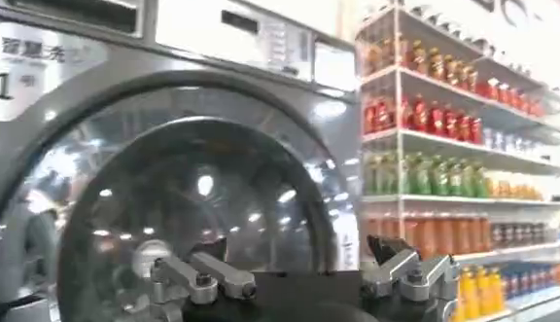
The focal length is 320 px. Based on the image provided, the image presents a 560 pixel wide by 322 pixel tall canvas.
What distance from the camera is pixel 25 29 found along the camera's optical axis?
414 mm

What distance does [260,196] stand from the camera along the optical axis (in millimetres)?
601

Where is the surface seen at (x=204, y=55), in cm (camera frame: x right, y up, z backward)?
(-12.2, 17.0, -52.7)

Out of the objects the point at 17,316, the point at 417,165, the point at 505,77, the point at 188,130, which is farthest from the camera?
the point at 505,77

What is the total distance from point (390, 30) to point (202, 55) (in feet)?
4.738

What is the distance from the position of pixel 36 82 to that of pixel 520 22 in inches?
170.35

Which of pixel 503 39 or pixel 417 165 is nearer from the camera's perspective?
pixel 417 165

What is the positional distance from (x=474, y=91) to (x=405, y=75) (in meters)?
0.764

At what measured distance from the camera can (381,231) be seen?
1590mm

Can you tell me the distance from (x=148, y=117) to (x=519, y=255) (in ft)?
9.630

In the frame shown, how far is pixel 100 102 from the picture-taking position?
1.450ft

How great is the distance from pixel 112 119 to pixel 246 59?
0.239 metres

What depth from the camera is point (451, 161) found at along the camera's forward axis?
2.014 metres

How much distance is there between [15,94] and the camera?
398 millimetres

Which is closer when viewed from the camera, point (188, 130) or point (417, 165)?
point (188, 130)

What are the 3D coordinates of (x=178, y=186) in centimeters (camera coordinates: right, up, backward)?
(-16.5, -4.1, -52.6)

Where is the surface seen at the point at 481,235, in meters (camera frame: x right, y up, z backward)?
(1.252, -0.464, -1.954)

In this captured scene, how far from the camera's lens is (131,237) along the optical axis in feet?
1.569

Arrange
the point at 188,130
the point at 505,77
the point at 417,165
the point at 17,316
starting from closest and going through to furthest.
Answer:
the point at 17,316
the point at 188,130
the point at 417,165
the point at 505,77

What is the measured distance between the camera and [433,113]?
5.965ft

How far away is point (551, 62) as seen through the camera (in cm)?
366.0

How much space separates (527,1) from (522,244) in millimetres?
2822

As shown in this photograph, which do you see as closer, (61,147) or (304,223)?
(61,147)
